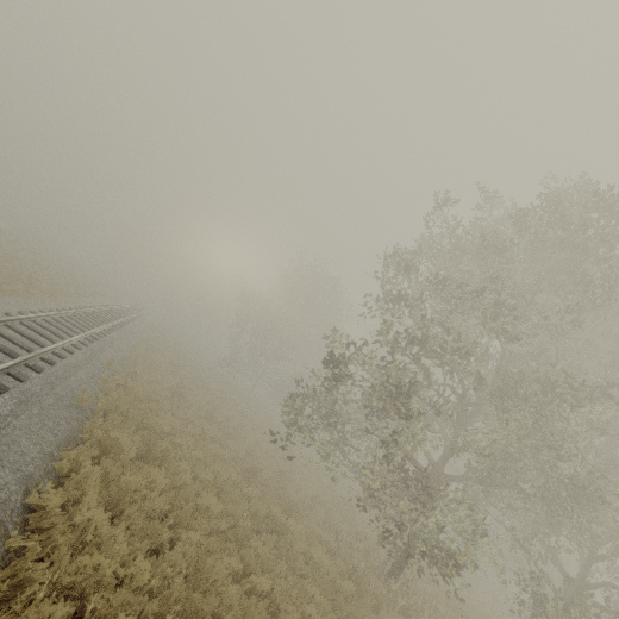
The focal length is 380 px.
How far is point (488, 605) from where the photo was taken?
842 inches

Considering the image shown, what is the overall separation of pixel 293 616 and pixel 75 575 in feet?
14.9

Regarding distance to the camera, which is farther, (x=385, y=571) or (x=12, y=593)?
(x=385, y=571)

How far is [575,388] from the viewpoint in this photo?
1165 centimetres

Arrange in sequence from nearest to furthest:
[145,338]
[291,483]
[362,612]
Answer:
[362,612] < [291,483] < [145,338]

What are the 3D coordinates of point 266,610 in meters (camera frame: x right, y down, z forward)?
(-0.86, 6.03, 8.19)

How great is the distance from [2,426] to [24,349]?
473 cm

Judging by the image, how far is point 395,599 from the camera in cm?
1405

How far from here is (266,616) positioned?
320 inches

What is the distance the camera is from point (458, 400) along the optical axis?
14.0m

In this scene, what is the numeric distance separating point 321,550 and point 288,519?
1.44 m

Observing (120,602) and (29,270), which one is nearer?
(120,602)

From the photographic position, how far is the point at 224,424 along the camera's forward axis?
21.0 metres

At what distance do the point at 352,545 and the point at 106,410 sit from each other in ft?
34.3

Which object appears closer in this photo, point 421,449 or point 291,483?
point 421,449

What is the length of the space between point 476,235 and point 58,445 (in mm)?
18557

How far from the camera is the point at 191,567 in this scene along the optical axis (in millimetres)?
7319

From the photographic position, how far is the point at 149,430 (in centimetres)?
1316

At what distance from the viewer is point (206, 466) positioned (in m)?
13.7

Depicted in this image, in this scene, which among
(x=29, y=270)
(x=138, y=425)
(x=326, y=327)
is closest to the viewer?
(x=138, y=425)

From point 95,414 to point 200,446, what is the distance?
14.9 feet
